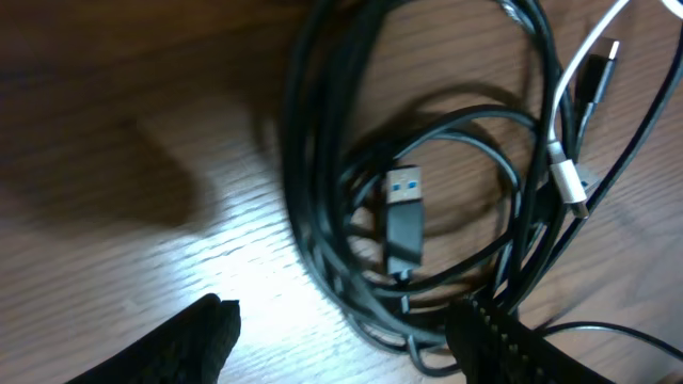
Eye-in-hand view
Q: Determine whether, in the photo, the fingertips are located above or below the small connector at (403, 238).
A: below
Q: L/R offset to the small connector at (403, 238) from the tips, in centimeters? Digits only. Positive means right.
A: +2.4
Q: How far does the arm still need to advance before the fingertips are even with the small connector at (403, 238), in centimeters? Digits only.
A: 4.3
